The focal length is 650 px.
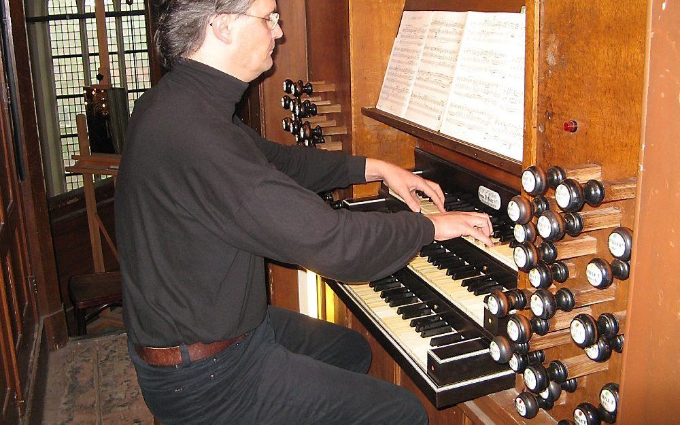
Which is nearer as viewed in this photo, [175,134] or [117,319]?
[175,134]

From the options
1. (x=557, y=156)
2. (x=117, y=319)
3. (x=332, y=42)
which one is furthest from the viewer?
(x=117, y=319)

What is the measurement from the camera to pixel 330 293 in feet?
11.2

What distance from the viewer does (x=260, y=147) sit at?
2473mm

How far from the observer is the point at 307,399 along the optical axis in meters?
1.82

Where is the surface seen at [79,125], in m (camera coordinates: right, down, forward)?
(-2.30, -0.77, 5.71)

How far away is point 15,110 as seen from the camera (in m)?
3.71

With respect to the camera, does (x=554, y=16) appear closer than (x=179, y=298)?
Yes

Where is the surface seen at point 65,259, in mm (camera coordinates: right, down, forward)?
(-3627, 620, 8555)

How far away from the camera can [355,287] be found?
7.79ft

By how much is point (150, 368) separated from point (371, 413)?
65 cm

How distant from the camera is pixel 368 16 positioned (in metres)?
2.81

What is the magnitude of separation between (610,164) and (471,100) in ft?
2.46

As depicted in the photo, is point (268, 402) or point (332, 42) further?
point (332, 42)

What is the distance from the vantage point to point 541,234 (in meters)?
1.44

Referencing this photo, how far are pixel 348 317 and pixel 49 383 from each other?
68.4 inches

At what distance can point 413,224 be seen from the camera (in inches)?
69.1

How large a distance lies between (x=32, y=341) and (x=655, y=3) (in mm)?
3447

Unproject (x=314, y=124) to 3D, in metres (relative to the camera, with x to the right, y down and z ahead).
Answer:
(-0.13, -0.43, 3.17)

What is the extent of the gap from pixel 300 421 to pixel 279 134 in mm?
2286

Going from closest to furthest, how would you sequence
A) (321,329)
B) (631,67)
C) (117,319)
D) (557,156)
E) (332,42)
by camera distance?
(631,67)
(557,156)
(321,329)
(332,42)
(117,319)

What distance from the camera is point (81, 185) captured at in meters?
10.5

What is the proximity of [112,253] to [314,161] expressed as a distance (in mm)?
7820
